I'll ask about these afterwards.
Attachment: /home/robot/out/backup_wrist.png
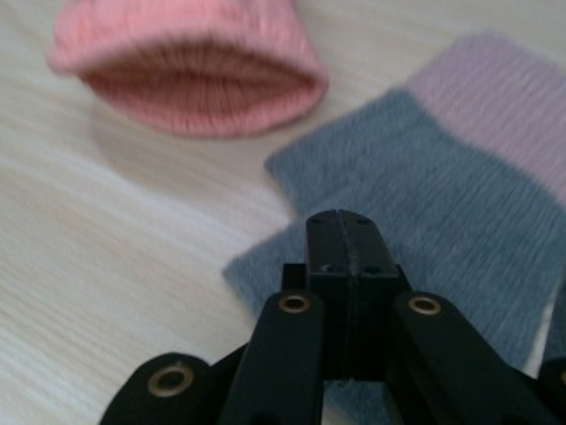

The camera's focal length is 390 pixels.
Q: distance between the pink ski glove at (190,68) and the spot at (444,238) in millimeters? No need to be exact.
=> 102
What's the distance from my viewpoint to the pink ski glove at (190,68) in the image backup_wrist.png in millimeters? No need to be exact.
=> 133
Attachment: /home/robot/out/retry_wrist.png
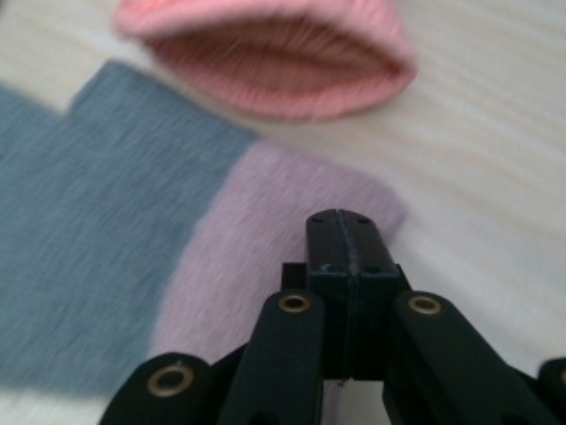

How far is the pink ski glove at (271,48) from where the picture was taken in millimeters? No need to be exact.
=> 135
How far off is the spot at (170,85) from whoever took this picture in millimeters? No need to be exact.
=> 153
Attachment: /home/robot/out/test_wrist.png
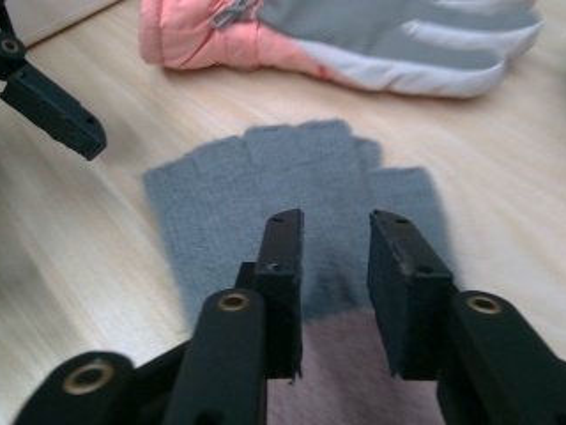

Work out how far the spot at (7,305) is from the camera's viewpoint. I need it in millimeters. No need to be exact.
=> 163
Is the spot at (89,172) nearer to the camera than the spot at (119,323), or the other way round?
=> spot at (119,323)
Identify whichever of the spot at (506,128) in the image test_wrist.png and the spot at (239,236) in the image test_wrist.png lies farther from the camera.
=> spot at (506,128) in the image test_wrist.png
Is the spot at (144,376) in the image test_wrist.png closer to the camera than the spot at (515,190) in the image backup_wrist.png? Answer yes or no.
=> Yes.
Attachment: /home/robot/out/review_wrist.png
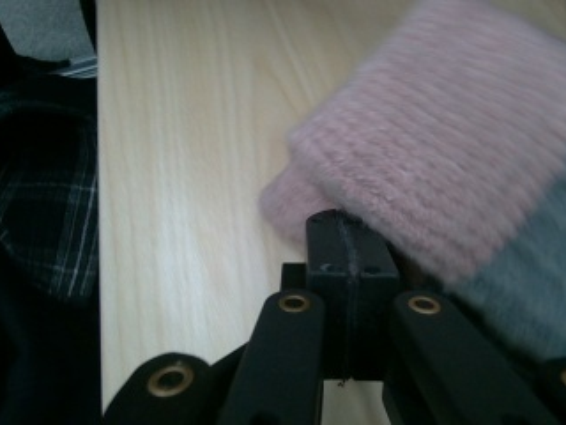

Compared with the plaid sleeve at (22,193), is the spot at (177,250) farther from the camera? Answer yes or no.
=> No.
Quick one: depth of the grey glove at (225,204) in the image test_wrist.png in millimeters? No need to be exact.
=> 165
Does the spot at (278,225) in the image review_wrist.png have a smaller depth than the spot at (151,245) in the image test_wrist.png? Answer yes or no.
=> Yes.
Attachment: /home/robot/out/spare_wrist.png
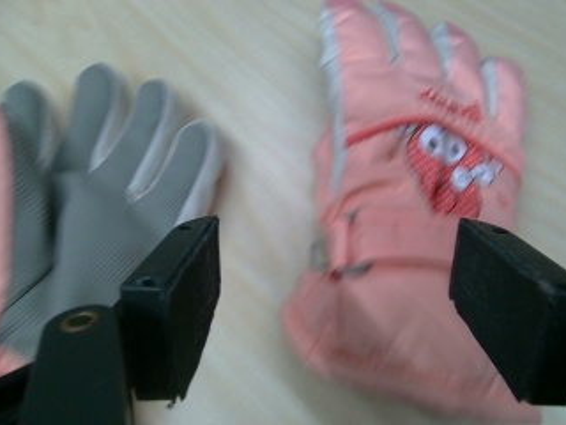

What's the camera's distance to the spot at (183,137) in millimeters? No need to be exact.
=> 197
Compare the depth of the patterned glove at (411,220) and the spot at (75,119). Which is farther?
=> spot at (75,119)
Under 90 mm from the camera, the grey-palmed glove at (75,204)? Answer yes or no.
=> No.
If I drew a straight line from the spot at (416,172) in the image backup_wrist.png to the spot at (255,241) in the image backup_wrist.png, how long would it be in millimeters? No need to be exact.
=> 64
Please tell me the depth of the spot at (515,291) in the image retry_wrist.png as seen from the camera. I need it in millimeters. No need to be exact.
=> 125
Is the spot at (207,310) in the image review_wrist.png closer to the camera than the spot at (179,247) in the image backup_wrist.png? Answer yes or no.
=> Yes.
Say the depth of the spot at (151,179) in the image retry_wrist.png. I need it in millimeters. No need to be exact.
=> 139
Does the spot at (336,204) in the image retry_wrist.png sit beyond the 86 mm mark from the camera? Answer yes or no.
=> Yes.
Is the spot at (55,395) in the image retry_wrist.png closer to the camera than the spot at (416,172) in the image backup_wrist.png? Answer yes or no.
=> Yes.
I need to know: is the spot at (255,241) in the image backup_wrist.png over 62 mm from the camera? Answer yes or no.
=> Yes.
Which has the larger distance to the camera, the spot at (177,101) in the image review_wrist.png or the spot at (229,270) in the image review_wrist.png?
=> spot at (177,101) in the image review_wrist.png
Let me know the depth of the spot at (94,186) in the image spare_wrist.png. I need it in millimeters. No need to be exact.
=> 181
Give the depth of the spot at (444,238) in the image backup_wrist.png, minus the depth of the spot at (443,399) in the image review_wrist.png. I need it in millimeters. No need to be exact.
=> 70
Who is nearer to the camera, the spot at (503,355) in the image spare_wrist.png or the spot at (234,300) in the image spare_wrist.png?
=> spot at (503,355) in the image spare_wrist.png
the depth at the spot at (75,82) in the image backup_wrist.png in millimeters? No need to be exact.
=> 171
